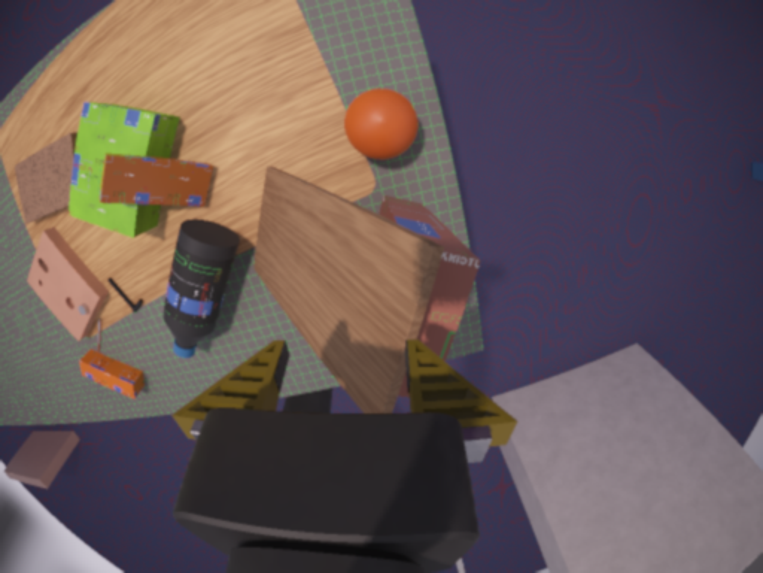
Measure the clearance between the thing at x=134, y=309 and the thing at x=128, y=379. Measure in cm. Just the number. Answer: 10.5
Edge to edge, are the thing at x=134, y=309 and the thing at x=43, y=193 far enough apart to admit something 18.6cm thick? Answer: No.
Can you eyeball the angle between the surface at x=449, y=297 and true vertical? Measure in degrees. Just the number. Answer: 90
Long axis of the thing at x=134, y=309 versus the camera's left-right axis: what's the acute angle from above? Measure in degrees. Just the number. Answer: 52
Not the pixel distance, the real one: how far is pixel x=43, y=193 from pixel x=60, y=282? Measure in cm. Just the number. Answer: 12.9
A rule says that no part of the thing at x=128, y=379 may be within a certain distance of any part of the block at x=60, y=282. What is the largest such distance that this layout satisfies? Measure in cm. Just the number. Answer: 2.8
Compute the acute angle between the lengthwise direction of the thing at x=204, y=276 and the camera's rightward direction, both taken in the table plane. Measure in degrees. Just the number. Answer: 65
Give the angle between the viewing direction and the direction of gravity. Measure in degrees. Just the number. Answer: 23
